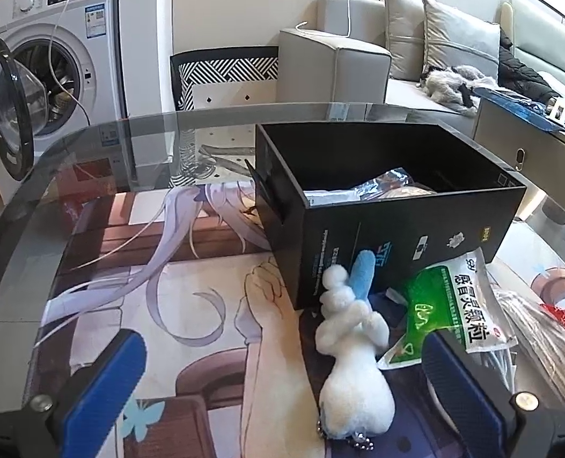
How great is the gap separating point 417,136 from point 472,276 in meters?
0.165

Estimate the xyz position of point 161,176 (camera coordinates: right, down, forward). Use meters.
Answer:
(-0.126, -0.055, 0.325)

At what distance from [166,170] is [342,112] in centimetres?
36.7

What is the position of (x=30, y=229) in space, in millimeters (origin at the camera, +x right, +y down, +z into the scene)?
(-238, -1, 245)

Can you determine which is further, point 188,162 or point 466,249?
point 188,162

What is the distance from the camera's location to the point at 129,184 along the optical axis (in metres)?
0.310

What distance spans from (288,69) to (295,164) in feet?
4.009

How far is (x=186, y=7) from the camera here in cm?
123.5

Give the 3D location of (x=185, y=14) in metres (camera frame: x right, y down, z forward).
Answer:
(-0.451, -1.008, 1.256)

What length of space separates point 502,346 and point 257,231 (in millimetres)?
189

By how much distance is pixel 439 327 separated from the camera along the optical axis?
14.5 centimetres

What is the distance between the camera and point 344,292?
0.161 m

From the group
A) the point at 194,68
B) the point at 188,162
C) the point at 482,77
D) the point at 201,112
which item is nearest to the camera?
the point at 188,162

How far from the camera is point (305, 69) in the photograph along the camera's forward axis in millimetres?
1104

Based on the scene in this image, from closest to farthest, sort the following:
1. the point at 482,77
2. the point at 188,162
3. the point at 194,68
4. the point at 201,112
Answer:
the point at 188,162
the point at 201,112
the point at 482,77
the point at 194,68

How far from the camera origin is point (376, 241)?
0.178 meters

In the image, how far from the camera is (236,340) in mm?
175

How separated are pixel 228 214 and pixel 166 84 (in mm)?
1108

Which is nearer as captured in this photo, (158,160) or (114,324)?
(114,324)

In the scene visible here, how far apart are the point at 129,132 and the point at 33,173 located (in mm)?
158

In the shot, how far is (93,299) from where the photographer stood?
189mm

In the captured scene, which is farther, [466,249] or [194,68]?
[194,68]

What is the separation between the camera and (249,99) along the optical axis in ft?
5.184
